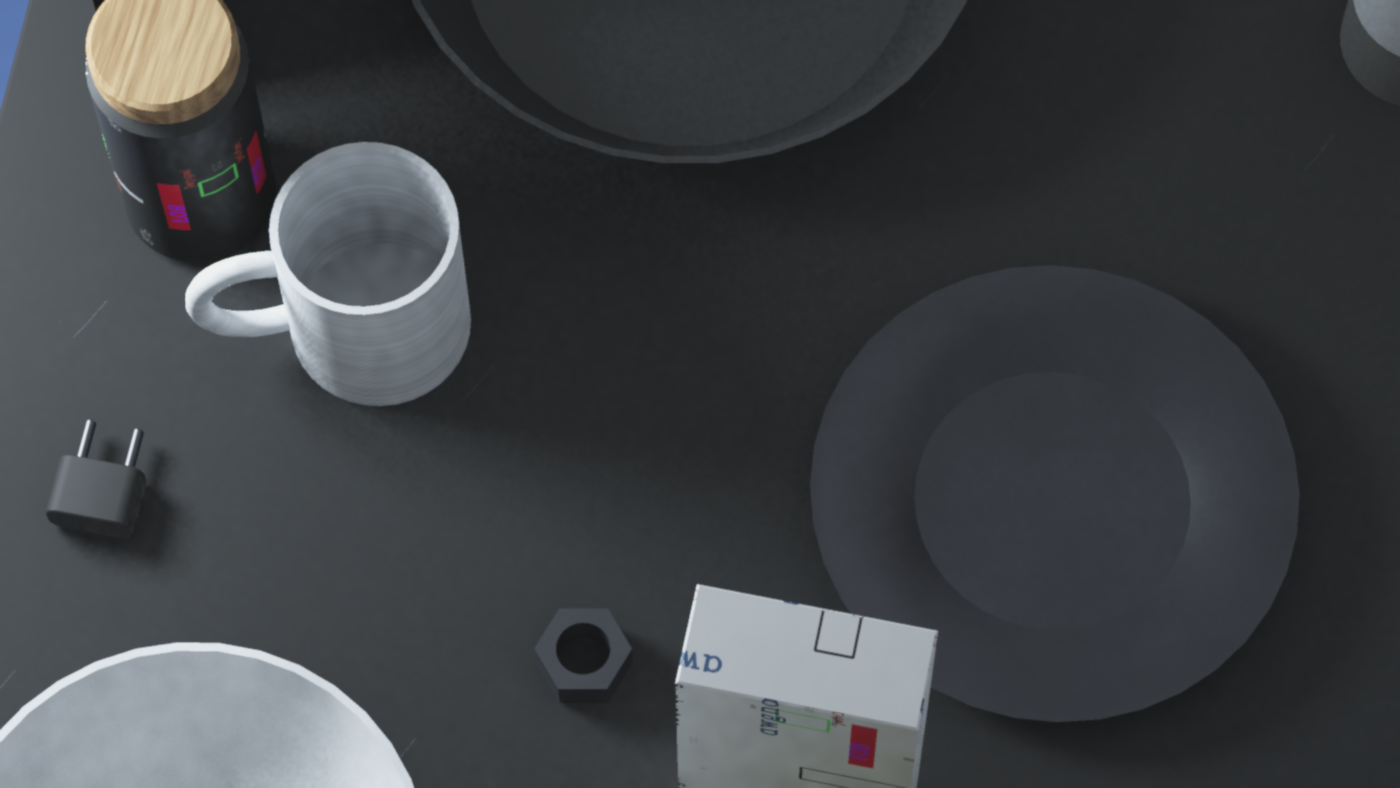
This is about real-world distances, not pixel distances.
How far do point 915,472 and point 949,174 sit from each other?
130 millimetres

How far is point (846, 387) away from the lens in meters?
1.741

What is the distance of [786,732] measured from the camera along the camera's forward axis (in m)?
1.550

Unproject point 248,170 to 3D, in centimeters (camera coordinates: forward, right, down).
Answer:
(172.5, -17.3, -8.6)

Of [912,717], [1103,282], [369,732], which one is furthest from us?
[1103,282]

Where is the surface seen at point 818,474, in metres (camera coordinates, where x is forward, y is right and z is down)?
(1.727, 0.046, 0.031)

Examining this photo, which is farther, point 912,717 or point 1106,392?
point 1106,392

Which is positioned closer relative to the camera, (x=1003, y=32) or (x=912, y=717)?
(x=912, y=717)

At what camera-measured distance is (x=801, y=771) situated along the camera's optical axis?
1587mm

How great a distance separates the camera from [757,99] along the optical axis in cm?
180.0

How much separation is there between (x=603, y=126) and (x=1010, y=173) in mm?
164

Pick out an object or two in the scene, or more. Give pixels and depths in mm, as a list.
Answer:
- jar [181,125]: 1666 mm
- box [799,696]: 1523 mm

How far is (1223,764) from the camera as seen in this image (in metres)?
1.699

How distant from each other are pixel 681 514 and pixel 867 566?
7.7 cm

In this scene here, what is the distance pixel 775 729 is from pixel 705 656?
0.042 m

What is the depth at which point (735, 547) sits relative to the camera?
1.732m

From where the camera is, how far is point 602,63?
1.807 meters

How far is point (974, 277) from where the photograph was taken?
175.8 cm
